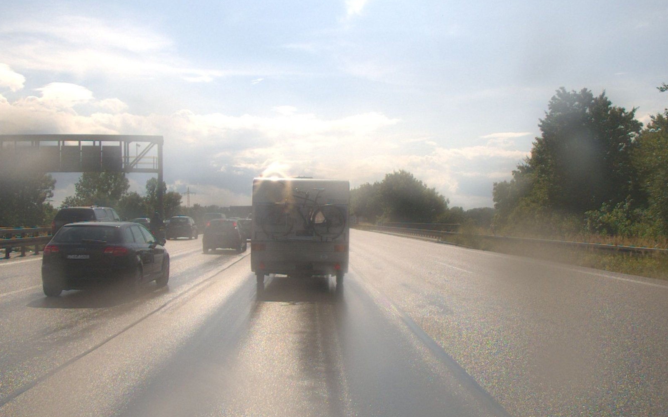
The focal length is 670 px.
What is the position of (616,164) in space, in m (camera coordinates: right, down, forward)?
(15.61, -2.33, 37.69)

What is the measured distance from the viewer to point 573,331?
9.47 metres

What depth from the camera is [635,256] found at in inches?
899

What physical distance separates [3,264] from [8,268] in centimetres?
177

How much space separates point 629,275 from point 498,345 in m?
13.6

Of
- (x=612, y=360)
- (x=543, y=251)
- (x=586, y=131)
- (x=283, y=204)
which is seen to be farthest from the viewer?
(x=586, y=131)

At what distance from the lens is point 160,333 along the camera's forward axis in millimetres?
8941

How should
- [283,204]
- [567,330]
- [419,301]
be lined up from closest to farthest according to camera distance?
[567,330]
[419,301]
[283,204]

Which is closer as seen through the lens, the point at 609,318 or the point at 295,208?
the point at 609,318

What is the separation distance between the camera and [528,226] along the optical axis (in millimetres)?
41409

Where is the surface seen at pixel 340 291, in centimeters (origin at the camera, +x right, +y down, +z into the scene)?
(13, 168, 1438)

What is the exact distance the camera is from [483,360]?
7.36 m

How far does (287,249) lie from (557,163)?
92.5 ft

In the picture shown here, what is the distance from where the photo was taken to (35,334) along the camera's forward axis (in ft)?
28.2

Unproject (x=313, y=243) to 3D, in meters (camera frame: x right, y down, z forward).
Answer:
(-0.44, 0.71, 14.38)

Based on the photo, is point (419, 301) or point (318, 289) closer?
point (419, 301)

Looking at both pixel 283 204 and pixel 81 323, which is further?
pixel 283 204

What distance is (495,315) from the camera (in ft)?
36.2

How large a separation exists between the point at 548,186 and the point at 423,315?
30465mm

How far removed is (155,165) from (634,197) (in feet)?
123

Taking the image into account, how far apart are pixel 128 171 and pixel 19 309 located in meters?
46.3

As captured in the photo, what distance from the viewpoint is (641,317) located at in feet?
35.6

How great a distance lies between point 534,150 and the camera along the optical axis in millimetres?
46768
